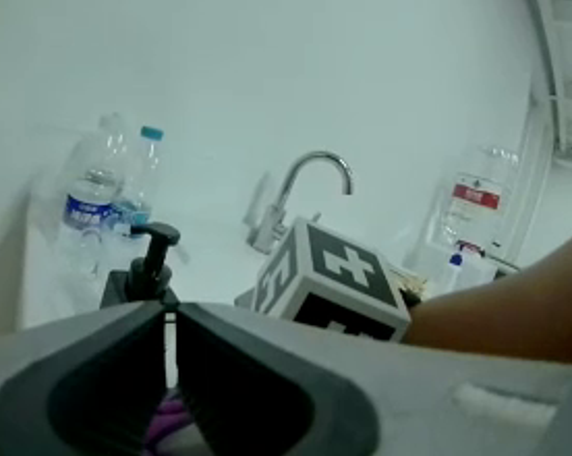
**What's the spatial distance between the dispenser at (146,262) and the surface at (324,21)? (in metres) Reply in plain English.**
The dispenser at (146,262) and the surface at (324,21) are 0.712m apart.

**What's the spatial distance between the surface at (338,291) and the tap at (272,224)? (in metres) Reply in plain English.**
The surface at (338,291) and the tap at (272,224) are 0.580m apart.

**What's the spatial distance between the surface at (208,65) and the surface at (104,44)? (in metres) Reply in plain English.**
The surface at (208,65) and the surface at (104,44) are 0.208m apart.

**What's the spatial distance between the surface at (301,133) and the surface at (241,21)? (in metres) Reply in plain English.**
The surface at (301,133) and the surface at (241,21) are 0.315m apart.

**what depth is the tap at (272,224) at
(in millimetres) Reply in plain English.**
The range from the camera to the tap at (272,224) is 734mm.

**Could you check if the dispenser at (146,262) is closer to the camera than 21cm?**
Nope.

